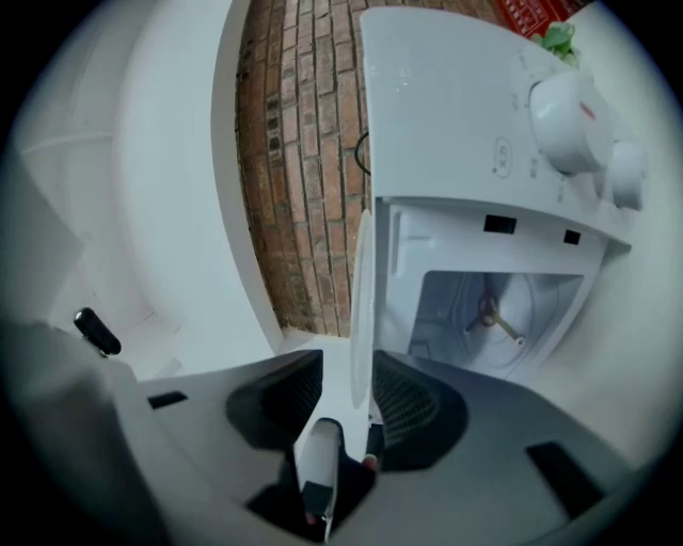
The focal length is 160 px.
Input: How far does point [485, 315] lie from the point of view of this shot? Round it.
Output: Approximately 24 cm.
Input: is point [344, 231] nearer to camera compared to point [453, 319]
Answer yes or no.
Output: No
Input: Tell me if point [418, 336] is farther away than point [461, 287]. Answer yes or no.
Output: Yes
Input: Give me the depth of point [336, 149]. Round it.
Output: I'd say 37 cm.
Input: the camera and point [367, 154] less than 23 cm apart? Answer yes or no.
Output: No
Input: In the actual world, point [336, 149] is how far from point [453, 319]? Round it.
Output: Roughly 54 cm in a straight line.
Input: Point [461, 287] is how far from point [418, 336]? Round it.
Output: About 17 cm, straight-line.
